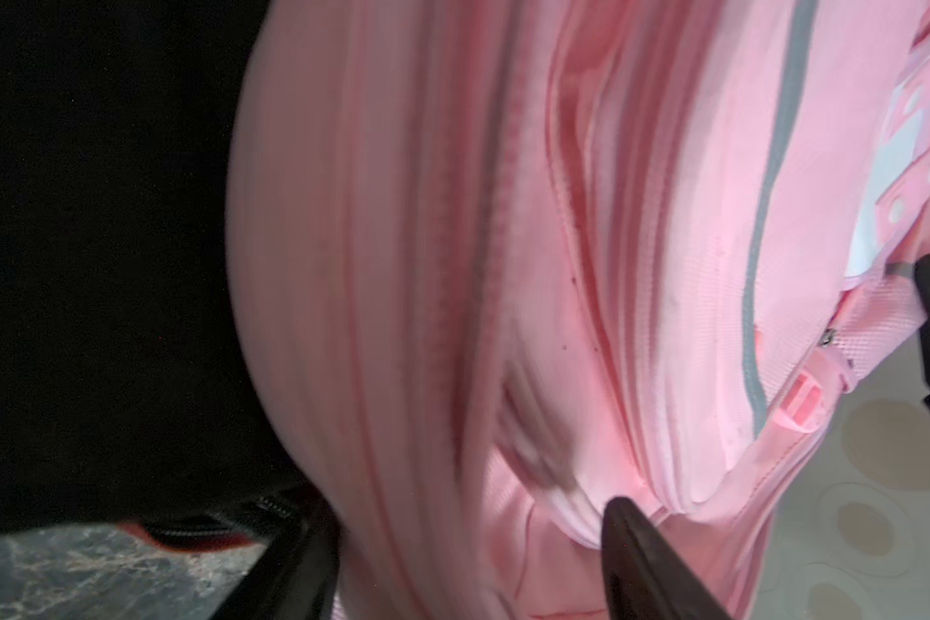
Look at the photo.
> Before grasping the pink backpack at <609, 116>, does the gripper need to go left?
no
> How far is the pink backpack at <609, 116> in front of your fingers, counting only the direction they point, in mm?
Around 12 millimeters to go.
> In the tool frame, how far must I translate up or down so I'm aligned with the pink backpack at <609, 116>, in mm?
The gripper should go 77 millimeters up.
